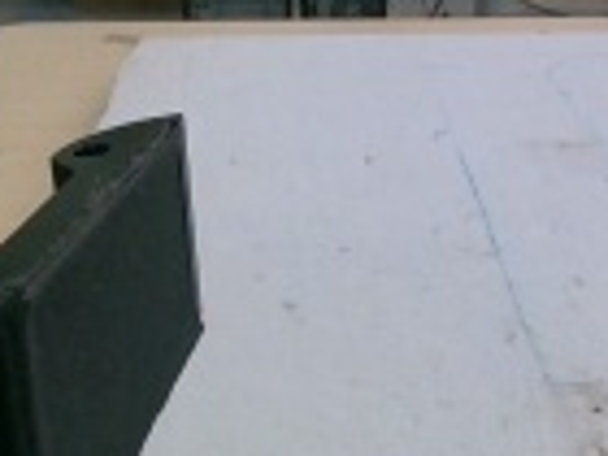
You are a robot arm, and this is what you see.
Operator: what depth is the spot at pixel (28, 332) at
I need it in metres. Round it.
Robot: I'd say 0.07 metres.
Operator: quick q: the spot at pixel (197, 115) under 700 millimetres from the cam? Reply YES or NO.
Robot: YES
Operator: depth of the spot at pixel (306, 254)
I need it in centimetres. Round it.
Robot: I'd estimate 29 centimetres.
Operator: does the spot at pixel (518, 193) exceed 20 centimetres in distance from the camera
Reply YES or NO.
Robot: YES
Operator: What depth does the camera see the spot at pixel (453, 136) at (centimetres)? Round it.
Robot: 36 centimetres from the camera.
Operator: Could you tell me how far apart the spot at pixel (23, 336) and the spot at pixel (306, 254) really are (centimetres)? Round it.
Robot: Roughly 22 centimetres.
